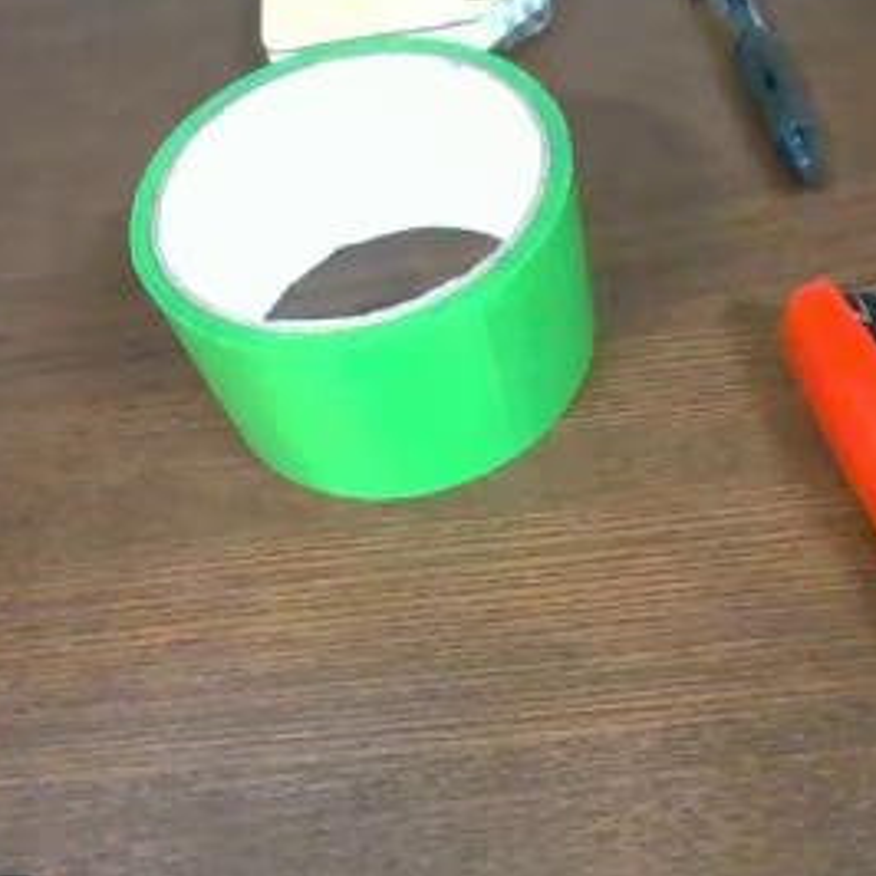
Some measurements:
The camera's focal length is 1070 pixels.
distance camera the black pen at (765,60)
11.1 inches

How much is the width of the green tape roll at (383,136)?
3.2 inches

